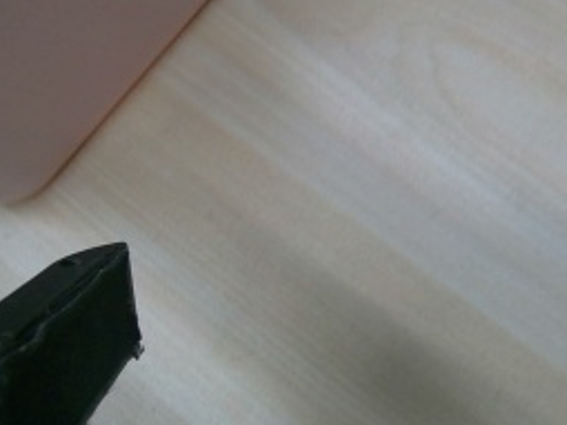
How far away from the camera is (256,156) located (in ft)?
0.55

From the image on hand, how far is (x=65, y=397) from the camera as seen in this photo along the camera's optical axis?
71 mm

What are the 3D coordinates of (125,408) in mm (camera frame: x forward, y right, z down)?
(152, -48, 61)

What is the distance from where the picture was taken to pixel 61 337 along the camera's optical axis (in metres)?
0.07

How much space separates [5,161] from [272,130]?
8.3cm

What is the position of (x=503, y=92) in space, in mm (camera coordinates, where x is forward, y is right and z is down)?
(162, 76, -42)

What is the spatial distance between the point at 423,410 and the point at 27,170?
0.15 metres

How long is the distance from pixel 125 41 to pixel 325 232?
0.09m

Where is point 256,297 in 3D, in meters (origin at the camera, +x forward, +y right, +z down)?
(0.155, -0.008, 0.027)

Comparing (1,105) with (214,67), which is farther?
(214,67)

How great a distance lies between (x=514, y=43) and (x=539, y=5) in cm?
1.8

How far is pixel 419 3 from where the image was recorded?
174mm

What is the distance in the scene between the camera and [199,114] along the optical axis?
174mm

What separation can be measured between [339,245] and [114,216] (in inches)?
3.00

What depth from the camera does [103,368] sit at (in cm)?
8.1

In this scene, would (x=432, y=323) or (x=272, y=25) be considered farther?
(x=272, y=25)

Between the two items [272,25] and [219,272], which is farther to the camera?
[272,25]

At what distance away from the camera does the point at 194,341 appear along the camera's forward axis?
6.07 inches

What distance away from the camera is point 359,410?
0.14 metres

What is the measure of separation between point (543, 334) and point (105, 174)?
0.501ft

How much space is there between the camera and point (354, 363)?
14.6 cm
